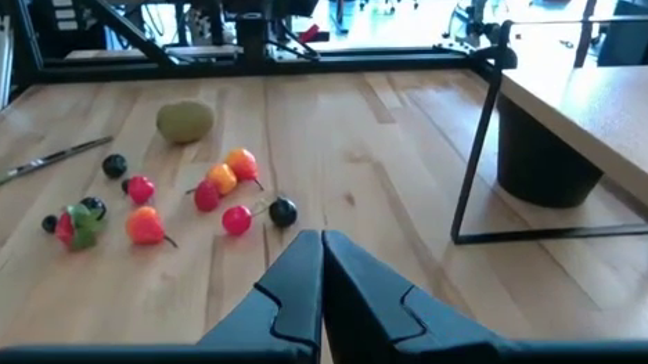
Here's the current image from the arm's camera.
Q1. Looking at this photo, is point x=119, y=296 or point x=416, y=14 farther from where the picture was taken?
A1. Point x=416, y=14

Q2. depth of point x=619, y=14 relative to point x=14, y=251, how much more
(Unit: mm)
A2. 2989 millimeters

Q3. Depth estimate for point x=465, y=29, please. (Unit: mm)
A3. 3227 millimeters

